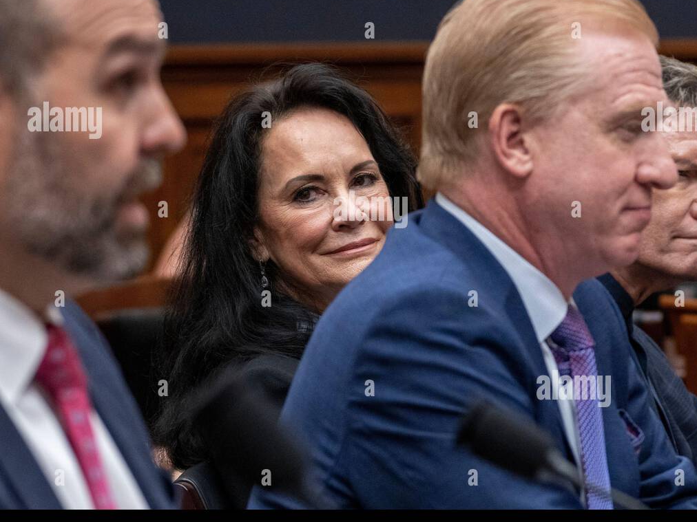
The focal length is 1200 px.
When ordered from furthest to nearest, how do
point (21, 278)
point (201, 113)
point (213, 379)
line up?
point (201, 113) → point (213, 379) → point (21, 278)

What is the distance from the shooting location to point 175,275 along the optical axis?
2300mm

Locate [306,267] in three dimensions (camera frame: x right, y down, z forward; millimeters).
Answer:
(-72, 11, 2065)

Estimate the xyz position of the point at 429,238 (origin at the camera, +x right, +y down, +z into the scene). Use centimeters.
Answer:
(9, -2, 131)

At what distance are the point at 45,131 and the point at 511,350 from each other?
1.80 feet

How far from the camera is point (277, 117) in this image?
2099 millimetres

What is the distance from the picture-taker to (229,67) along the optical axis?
16.7 feet

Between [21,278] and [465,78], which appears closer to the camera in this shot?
[21,278]

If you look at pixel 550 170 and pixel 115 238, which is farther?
pixel 550 170

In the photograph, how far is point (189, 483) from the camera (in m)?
1.58

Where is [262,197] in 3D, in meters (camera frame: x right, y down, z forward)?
(-0.15, -0.11, 2.07)

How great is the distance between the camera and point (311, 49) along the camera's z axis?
16.5 ft

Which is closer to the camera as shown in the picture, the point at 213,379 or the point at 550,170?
the point at 550,170

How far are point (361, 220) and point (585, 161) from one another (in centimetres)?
84

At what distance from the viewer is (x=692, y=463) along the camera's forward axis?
1.76 m

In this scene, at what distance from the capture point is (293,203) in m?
2.06

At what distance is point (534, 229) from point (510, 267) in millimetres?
53

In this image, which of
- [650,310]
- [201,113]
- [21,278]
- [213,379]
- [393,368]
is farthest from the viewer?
[201,113]

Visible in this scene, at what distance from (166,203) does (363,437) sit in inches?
152

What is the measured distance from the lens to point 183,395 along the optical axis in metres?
1.91

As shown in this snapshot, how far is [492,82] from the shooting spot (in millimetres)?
1288

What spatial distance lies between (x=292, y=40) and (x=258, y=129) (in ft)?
10.3
